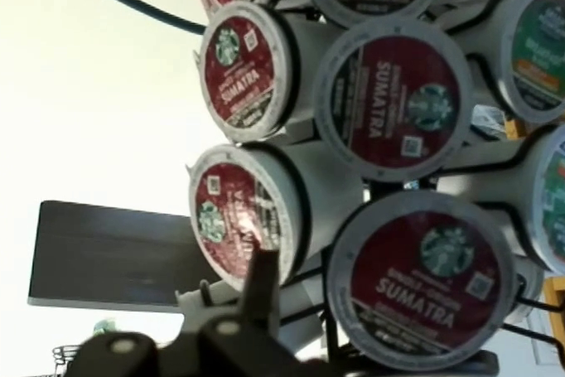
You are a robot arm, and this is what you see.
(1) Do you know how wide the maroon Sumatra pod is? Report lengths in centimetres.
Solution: 4.9
